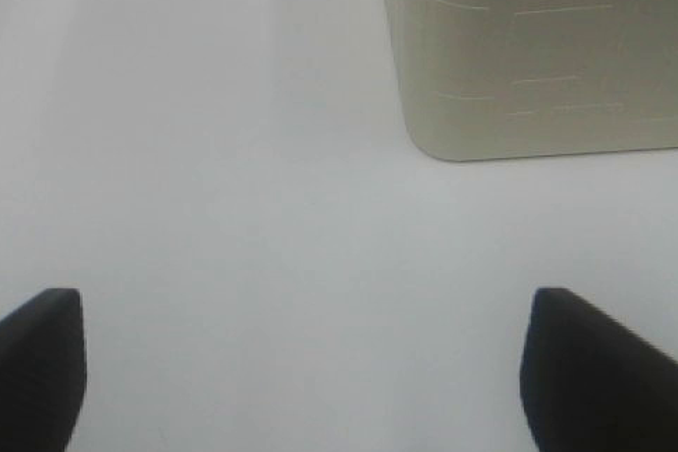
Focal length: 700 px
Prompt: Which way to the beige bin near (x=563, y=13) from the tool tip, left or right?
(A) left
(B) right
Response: (B) right

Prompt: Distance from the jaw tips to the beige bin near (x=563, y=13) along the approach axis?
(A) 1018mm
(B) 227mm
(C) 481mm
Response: (B) 227mm

